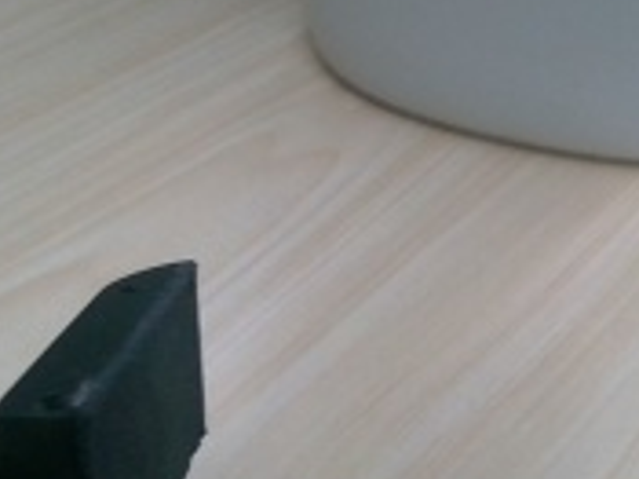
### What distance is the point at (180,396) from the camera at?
Around 3.7 in.

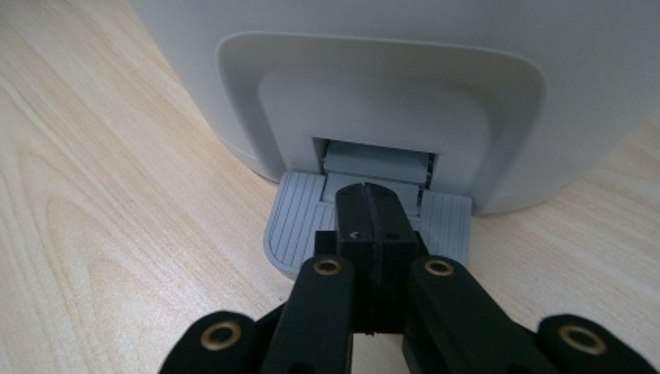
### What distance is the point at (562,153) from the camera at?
Around 3.4 in.

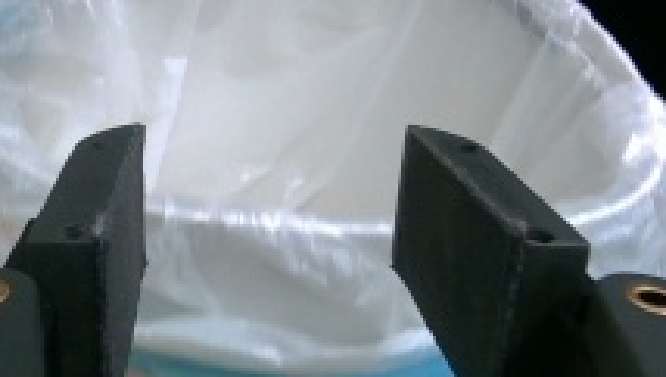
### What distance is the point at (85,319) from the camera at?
Around 2.9 in.

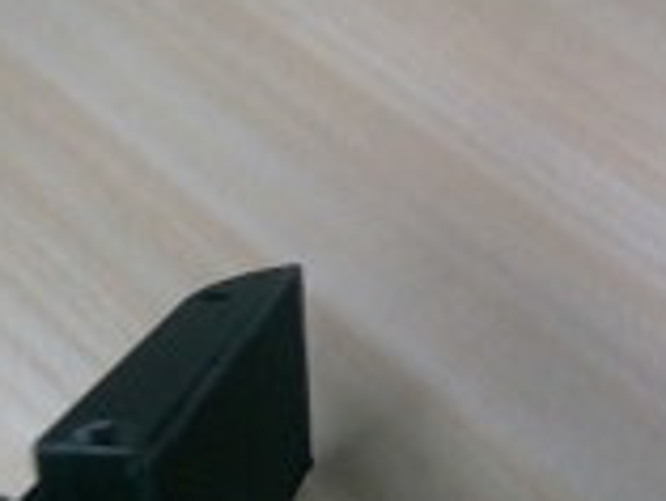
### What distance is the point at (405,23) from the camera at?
Around 5.5 in.

